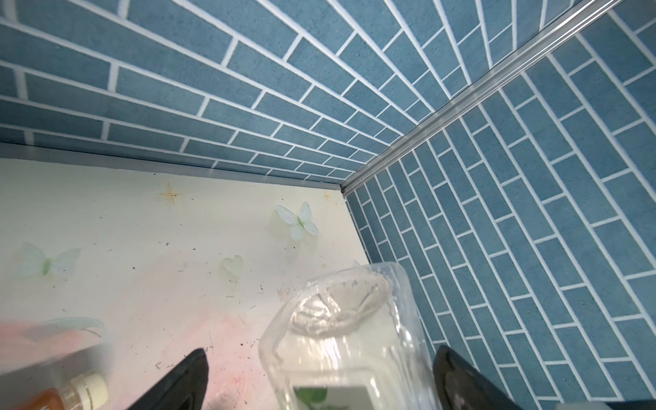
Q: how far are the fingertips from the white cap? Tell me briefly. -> The separation between the fingertips and the white cap measures 241 mm.
